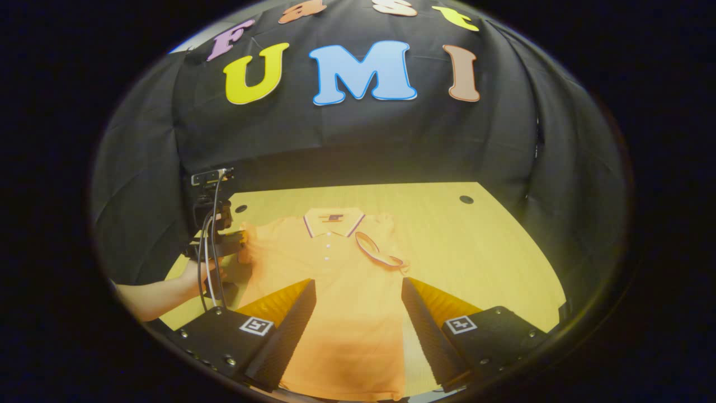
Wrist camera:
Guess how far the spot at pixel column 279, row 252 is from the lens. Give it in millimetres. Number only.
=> 389
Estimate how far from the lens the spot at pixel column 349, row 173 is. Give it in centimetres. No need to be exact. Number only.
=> 65
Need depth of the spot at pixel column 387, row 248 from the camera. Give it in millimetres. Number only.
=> 374
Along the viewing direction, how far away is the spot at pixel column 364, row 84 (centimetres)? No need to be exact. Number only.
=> 46
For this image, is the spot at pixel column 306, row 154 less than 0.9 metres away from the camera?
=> yes
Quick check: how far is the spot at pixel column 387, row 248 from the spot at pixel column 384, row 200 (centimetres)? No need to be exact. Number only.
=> 24
